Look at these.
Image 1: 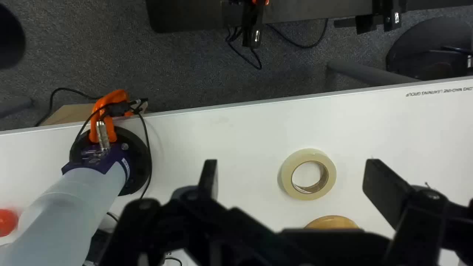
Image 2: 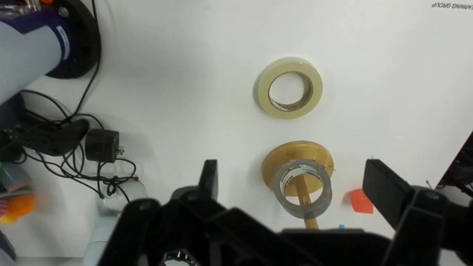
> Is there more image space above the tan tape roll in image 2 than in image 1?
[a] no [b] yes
[a]
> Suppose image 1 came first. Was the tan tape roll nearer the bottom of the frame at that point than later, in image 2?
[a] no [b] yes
[b]
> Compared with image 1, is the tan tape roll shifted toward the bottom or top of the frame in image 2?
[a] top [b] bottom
[a]
